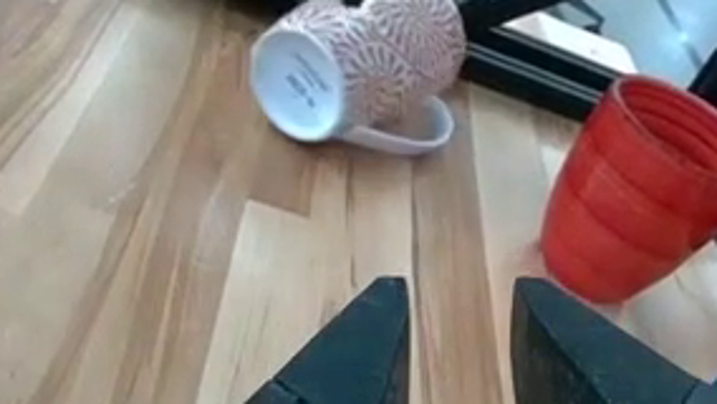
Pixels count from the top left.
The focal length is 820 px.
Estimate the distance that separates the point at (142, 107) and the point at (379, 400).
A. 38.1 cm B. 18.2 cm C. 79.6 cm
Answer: A. 38.1 cm
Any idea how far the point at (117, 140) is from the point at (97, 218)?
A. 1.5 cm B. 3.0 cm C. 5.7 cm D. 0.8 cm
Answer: C. 5.7 cm
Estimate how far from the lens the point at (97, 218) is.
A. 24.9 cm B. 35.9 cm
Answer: B. 35.9 cm
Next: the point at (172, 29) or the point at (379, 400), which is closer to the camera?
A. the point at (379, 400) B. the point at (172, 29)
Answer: A. the point at (379, 400)
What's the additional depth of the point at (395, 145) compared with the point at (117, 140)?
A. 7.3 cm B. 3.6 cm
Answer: A. 7.3 cm
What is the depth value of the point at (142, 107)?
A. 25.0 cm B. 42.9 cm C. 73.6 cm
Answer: B. 42.9 cm
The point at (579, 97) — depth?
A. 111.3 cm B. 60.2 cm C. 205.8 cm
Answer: B. 60.2 cm
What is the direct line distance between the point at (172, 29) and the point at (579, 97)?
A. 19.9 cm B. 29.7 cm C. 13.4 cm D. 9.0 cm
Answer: B. 29.7 cm
